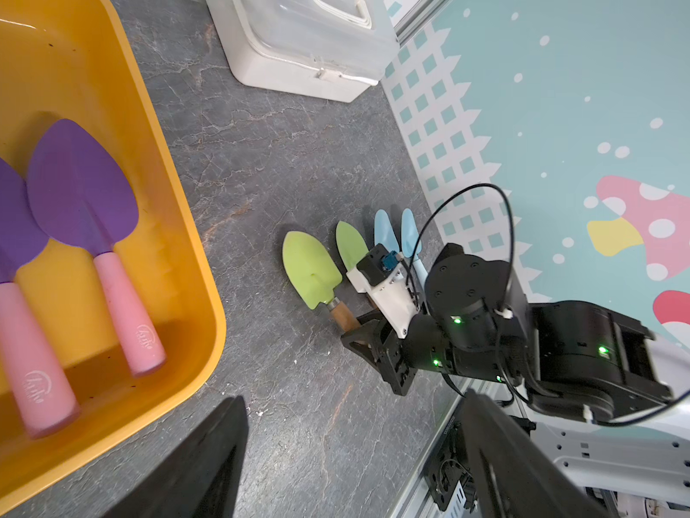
1. Compute the depth of the purple shovel at (81, 197) in camera coordinates.
252 mm
2. how far do I still have to push forward to be even with the wooden handle at (343, 315)
257 mm
3. How far laterally do the gripper fingers have to travel to be aligned with the purple shovel at (81, 197)?
left: 235 mm
4. For the next grasp on the wooden handle at (343, 315), shift left or shift right?
left
